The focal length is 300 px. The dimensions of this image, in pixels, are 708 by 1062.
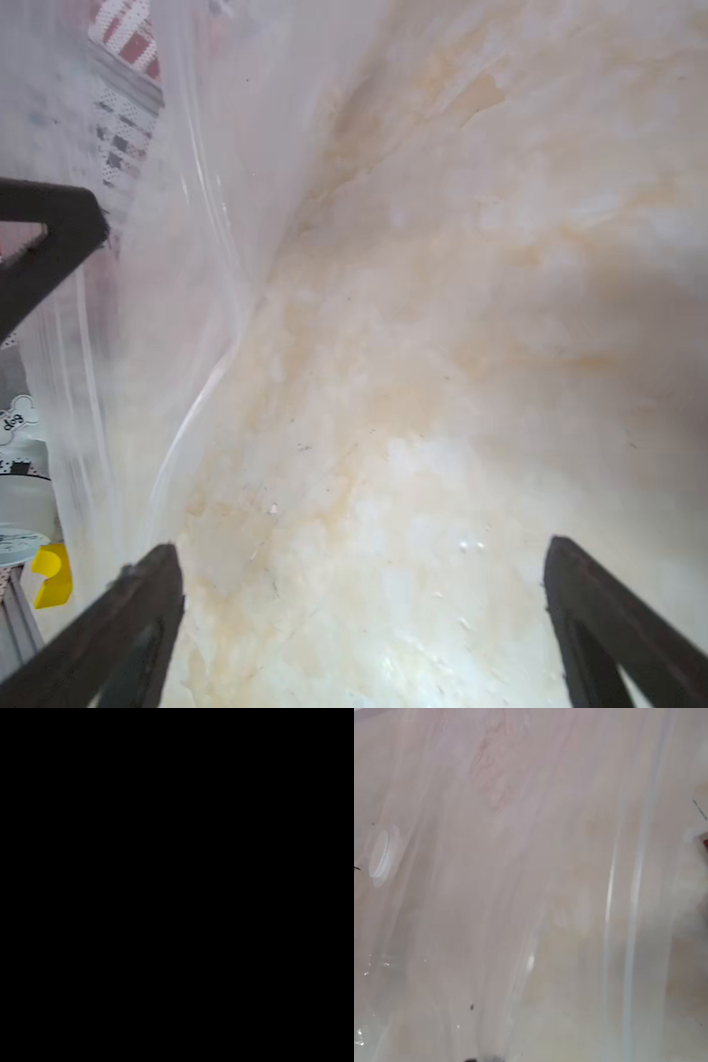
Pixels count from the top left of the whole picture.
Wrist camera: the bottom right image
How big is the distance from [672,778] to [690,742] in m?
0.041

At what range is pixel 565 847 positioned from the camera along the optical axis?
28.4 cm

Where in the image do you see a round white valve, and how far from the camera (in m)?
(385,859), 0.278 m

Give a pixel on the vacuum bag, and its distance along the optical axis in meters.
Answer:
(371, 940), 0.253 meters

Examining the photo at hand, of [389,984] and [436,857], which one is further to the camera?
[436,857]

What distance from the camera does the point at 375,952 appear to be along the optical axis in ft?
0.820

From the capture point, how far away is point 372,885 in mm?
270

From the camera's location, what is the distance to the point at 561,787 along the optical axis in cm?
30.4

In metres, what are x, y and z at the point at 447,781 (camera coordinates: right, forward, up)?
(-0.087, 0.306, 0.099)

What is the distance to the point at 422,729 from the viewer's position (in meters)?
0.328

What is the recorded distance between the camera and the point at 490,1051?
0.230 m

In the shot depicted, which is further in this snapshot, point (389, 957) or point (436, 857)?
point (436, 857)

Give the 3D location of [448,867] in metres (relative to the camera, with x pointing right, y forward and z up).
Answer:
(-0.078, 0.276, 0.015)

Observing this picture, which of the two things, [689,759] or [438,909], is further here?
[689,759]

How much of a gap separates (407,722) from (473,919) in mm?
228

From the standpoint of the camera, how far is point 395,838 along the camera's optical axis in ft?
0.936

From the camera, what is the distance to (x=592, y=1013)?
9.51 inches

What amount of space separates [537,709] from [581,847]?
154 millimetres

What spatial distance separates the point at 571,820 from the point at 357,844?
0.211 metres
